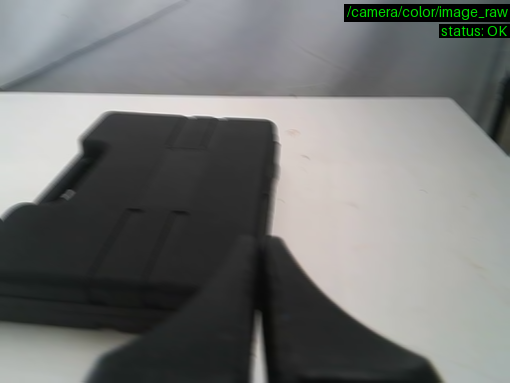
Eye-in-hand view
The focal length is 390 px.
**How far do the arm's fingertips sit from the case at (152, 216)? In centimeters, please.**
22.7 cm

